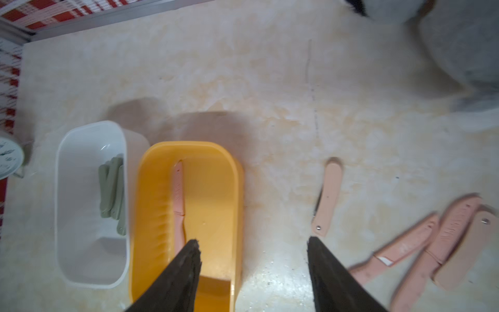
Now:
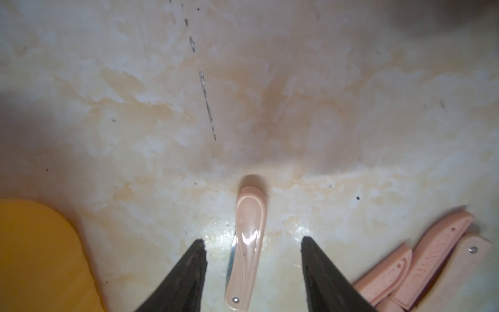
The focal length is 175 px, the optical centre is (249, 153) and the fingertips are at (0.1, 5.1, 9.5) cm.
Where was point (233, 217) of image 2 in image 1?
[321, 178]
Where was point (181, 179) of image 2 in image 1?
[297, 155]
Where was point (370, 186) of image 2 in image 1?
[405, 171]
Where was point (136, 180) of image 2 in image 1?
[276, 153]
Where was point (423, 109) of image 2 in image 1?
[434, 131]
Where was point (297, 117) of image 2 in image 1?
[360, 130]
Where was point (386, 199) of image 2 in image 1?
[417, 181]
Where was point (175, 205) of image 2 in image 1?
[292, 168]
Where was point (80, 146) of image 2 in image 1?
[255, 135]
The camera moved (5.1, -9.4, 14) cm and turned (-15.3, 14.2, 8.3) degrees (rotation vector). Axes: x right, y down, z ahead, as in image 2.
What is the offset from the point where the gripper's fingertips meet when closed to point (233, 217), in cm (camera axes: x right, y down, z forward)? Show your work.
Match in image 1: (321, 178)
Lens distortion: small
Corrected for the turn = (321, 178) rotated by (15.3, -14.2, -8.3) degrees = (274, 124)
Shift in y = 124 - 217 = -93 px
Pixels from centre = 124 - 153 = -29 px
Depth = (focal length * move down - pixels from centre * move ahead) / shift = (175 * (-9.4) - (-29) * 14) / (-93) = (-1645 - (-406)) / (-93) = -1239 / (-93) = 13.3 cm
Right of the camera ~ -1.3 cm
Down from the camera ~ 4.5 cm
Offset = (right, down, depth) - fingertips = (-1.3, 4.5, 13.3) - (0.1, 5.1, 9.5) = (-1.4, -0.6, 3.8) cm
Between the fingers? no
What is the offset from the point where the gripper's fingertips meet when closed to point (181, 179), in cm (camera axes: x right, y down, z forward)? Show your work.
Match in image 1: (297, 155)
Lens distortion: small
Corrected for the turn = (297, 155) rotated by (15.3, -14.2, -8.3) degrees = (250, 104)
Shift in y = 104 - 179 = -75 px
Pixels from centre = 104 - 153 = -49 px
Depth = (focal length * move down - pixels from centre * move ahead) / shift = (175 * (-9.4) - (-49) * 14) / (-75) = (-1645 - (-686)) / (-75) = -959 / (-75) = 12.8 cm
Right of the camera ~ -5.0 cm
Down from the camera ~ 1.7 cm
Offset = (right, down, depth) - fingertips = (-5.0, 1.7, 12.8) - (0.1, 5.1, 9.5) = (-5.1, -3.4, 3.3) cm
Between the fingers? no
